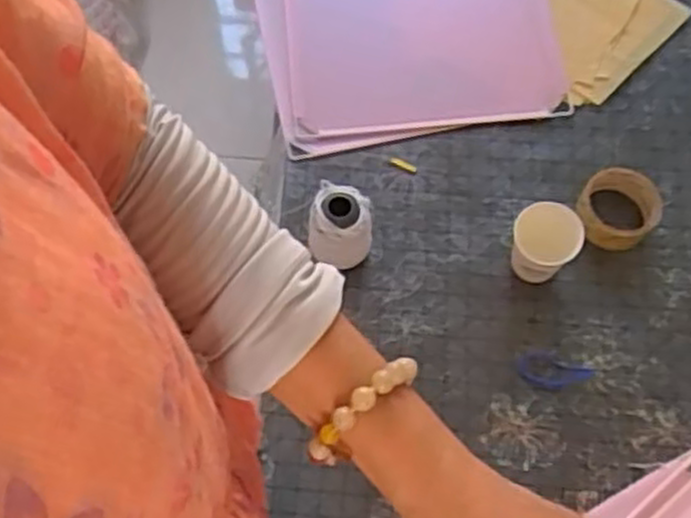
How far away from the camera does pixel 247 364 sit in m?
0.345

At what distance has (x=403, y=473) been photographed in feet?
1.096

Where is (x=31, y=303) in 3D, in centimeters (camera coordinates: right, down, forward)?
(-7.7, 1.1, 19.4)

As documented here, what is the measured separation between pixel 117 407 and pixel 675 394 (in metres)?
0.823

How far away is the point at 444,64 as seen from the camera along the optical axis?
115.8 cm

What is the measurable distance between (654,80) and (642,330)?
0.355m

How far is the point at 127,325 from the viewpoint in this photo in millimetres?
218

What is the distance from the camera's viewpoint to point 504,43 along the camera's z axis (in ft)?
3.692

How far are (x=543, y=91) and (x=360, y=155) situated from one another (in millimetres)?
280

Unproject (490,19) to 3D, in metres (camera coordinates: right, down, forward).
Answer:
(0.204, -0.337, 1.134)

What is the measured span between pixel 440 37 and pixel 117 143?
0.921m

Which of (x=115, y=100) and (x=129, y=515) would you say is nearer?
(x=129, y=515)

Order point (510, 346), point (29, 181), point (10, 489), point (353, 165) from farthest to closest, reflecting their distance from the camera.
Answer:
point (353, 165) > point (510, 346) > point (29, 181) > point (10, 489)

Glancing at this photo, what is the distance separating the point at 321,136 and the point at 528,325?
347 millimetres

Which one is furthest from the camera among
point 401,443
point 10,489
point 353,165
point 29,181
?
point 353,165

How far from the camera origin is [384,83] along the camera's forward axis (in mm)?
1178

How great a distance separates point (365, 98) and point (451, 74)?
5.05 inches

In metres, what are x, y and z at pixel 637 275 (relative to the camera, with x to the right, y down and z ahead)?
(0.344, 0.019, 0.957)

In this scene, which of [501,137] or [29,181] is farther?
[501,137]

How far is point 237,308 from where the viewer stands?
1.114ft

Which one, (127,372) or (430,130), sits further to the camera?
(430,130)

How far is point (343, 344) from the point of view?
0.351m

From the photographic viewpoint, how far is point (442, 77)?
45.56 inches
